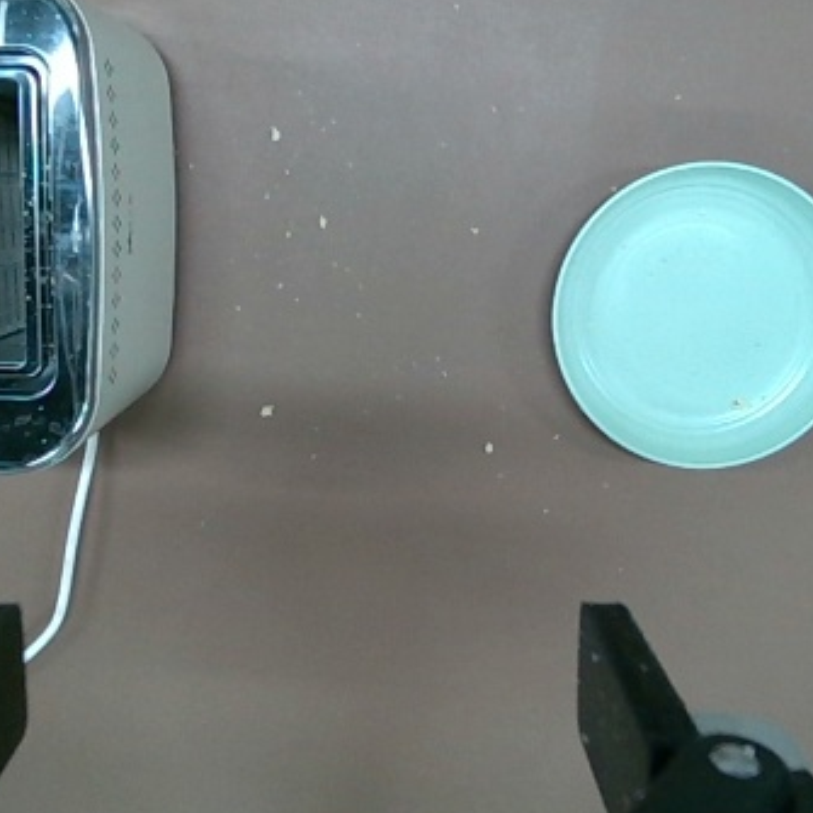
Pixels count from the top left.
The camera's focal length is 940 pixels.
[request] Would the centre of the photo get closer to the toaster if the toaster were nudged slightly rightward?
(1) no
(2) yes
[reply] (2) yes
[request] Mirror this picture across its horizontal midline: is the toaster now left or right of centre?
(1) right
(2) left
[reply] (2) left
